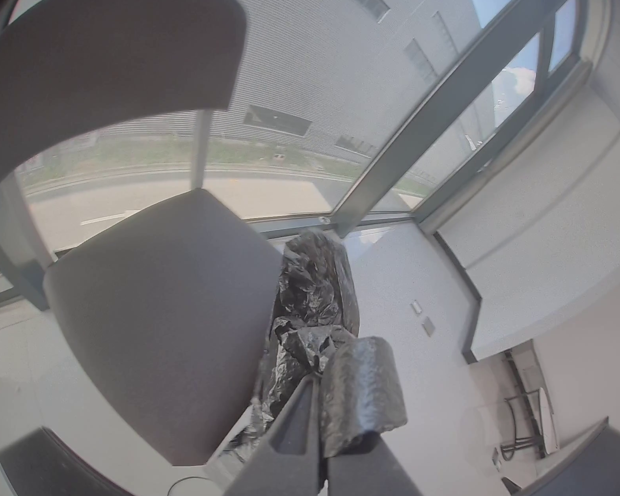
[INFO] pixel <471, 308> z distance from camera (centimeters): 189
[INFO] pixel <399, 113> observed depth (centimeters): 83
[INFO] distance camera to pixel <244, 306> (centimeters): 31
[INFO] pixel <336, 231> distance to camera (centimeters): 132
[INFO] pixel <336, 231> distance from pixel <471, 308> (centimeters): 196
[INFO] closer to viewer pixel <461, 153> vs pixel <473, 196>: pixel <461, 153>
